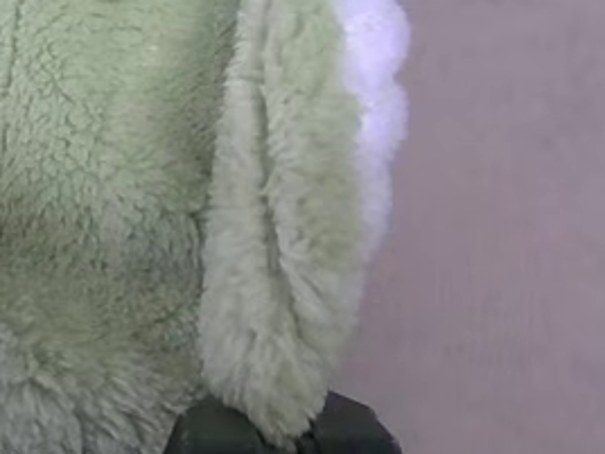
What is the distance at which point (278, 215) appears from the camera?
90 millimetres

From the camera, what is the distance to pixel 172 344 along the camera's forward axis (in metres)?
0.094

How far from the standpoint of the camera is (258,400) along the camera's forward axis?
82 mm

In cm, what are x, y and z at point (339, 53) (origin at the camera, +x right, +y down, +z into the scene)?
(0.4, -1.8, 9.8)

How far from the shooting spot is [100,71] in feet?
0.390

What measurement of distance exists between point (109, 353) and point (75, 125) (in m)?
0.036

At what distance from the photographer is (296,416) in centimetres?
8.1

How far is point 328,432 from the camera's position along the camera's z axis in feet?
0.264

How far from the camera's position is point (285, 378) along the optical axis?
8.3 cm

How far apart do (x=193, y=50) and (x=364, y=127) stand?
35 mm

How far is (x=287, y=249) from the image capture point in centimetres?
8.8

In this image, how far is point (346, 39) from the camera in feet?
0.326

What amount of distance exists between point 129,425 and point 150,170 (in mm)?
36

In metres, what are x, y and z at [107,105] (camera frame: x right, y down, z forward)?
(-0.025, -0.016, 0.116)

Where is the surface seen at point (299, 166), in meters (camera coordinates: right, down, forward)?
(-0.001, -0.006, 0.092)
